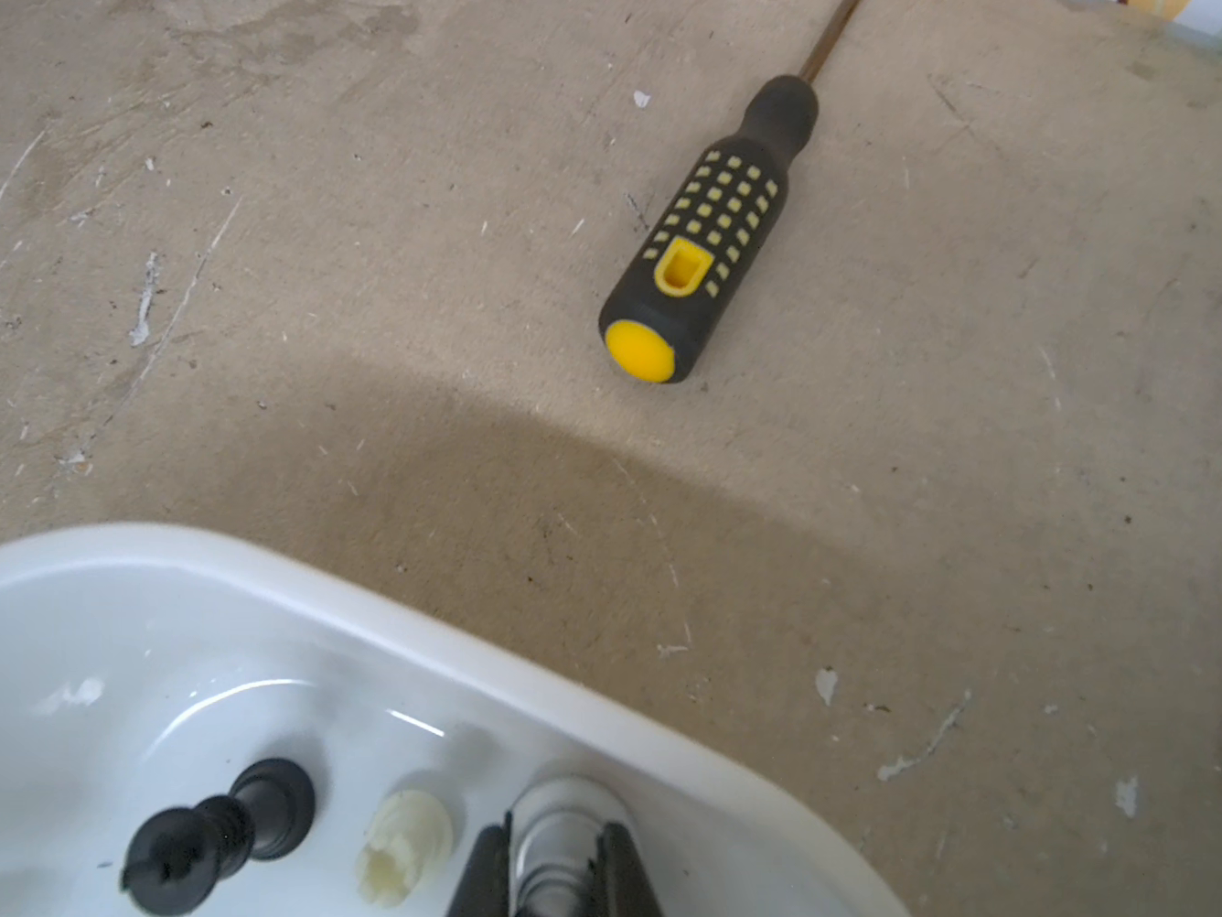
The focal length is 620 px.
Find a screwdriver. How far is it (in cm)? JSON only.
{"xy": [676, 287], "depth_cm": 14.0}
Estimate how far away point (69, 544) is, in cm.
8.1
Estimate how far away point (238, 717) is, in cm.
13.4
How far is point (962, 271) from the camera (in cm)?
17.7
